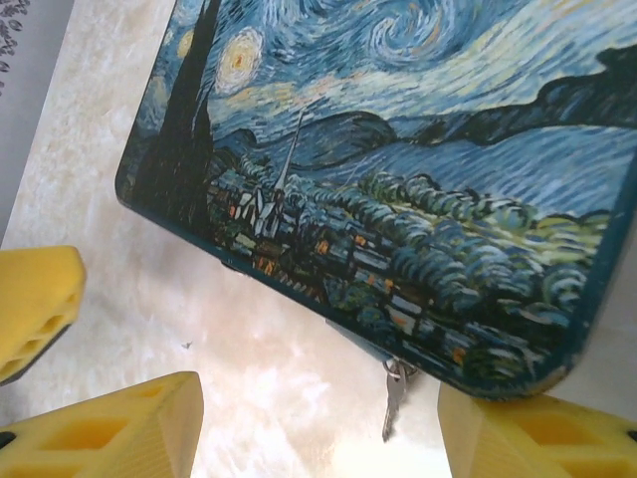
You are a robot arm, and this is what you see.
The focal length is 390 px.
the key distance from fingertips (centimeters) = 7
TCP lateral offset to the Starry Night lid (centimeters; positive means right) = 2
the Starry Night lid z-depth (centimeters) = 8
